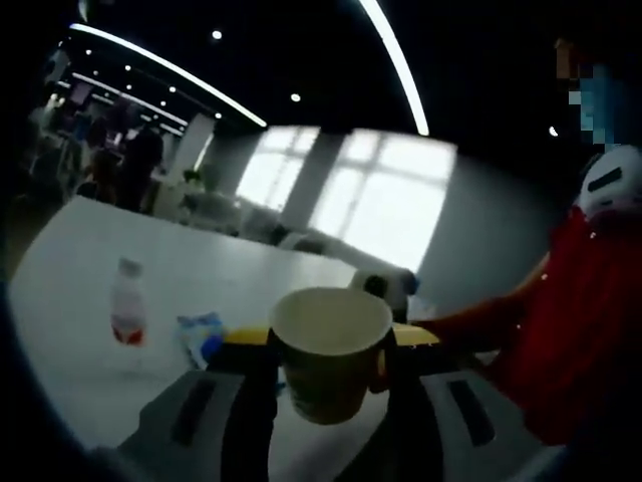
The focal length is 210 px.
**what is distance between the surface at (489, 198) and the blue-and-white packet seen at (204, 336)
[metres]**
approx. 2.801 metres

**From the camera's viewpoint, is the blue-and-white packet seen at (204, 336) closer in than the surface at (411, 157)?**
yes

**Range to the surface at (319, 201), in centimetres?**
approx. 325.7 centimetres

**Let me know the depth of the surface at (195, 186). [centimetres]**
approx. 278.3 centimetres

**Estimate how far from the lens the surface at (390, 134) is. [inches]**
approx. 111.6 inches

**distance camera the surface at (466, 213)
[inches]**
approx. 83.8 inches

